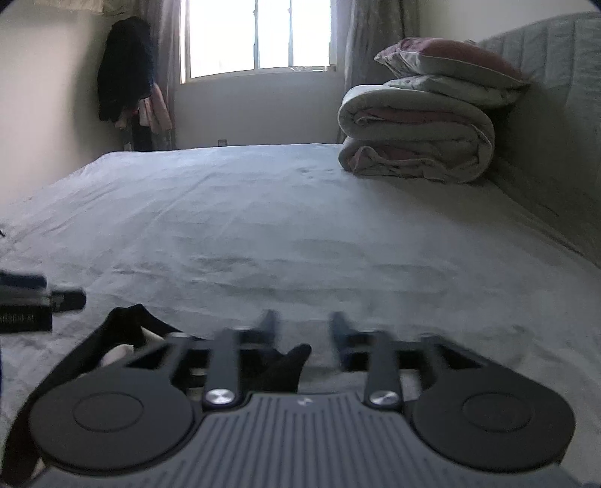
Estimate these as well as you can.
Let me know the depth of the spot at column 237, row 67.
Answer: around 2.03 m
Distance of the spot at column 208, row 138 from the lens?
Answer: around 2.24 m
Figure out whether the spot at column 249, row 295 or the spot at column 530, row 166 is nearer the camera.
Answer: the spot at column 249, row 295
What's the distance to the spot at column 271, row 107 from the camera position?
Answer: around 2.11 m
